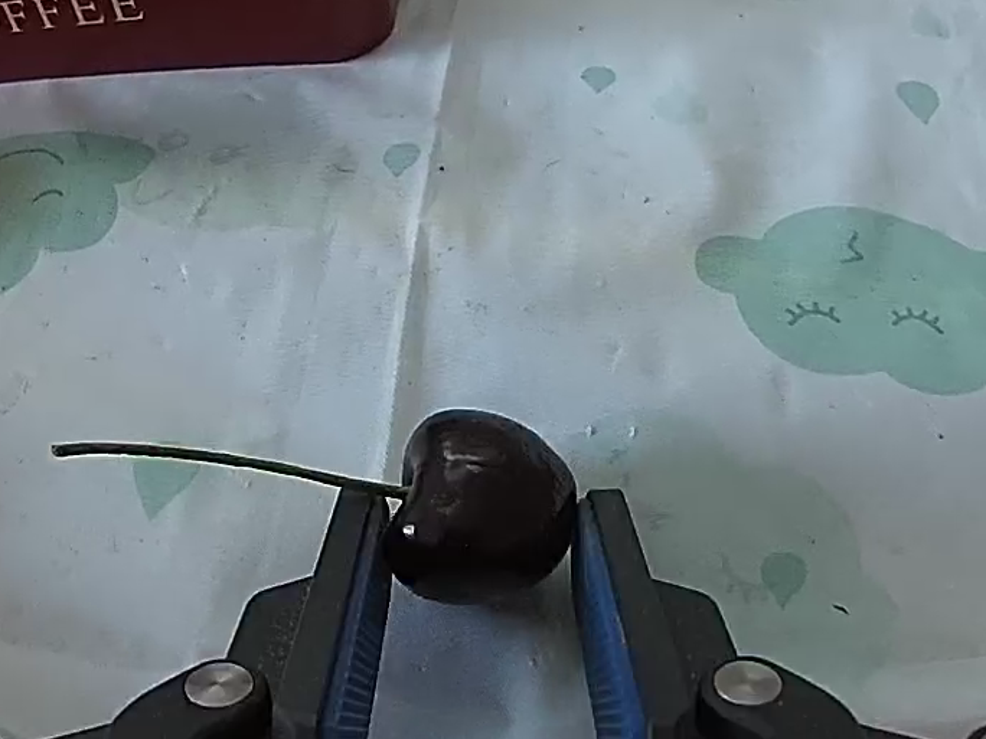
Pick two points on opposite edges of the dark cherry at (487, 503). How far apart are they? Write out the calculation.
True size ≈ 2.4 cm
Endpoints: (470, 595), (504, 418)
Size in the image = √((504 - 470)² + (595 - 418)²) = 180 px
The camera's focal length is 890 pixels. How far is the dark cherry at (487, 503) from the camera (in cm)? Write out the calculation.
Depth = focal length × true size / size in the image = 890 × 2.4 / 180 = 11.9 cm
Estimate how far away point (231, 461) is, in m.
0.141
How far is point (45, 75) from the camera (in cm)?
20.2
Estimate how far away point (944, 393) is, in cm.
14.4
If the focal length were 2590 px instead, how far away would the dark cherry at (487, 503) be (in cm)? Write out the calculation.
Depth = focal length × true size / size in the image = 2590 × 2.4 / 180 = 34.5 cm
